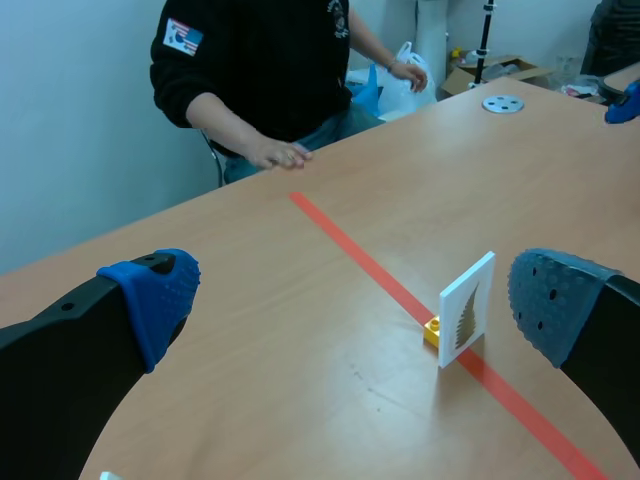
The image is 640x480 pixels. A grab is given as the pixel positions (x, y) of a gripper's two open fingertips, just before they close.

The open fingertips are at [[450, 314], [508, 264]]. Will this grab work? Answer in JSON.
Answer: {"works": false, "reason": "finger_hits_object"}

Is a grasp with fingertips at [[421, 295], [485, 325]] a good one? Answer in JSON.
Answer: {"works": true}

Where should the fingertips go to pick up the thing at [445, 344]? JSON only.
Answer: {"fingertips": [[438, 328], [494, 273]]}

